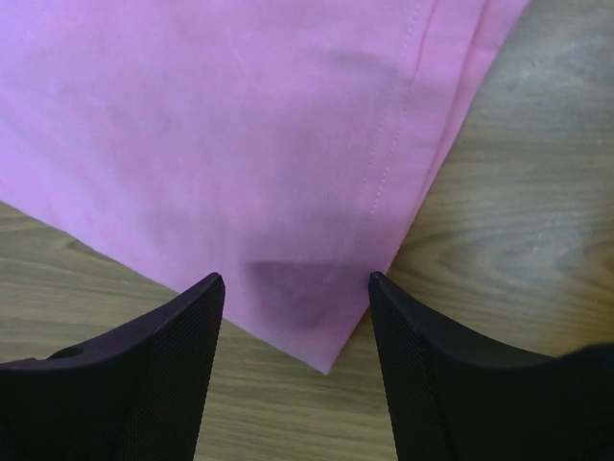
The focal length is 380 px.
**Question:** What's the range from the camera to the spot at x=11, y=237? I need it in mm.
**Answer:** 197 millimeters.

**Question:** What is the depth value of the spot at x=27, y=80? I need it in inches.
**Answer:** 6.5 inches.

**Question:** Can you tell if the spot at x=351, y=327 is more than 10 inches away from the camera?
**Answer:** No.

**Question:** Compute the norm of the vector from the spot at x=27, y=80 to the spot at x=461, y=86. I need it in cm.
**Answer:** 18.3 centimeters.

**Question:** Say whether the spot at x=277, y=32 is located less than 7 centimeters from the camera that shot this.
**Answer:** No.

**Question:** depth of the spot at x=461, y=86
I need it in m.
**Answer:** 0.126 meters.

